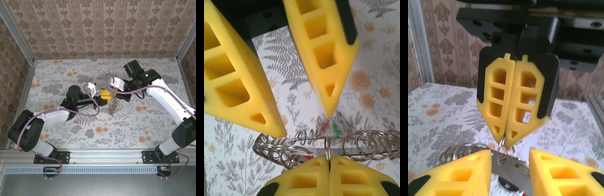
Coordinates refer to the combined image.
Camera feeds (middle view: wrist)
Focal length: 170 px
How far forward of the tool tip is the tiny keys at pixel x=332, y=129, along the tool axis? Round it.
Around 18 cm.
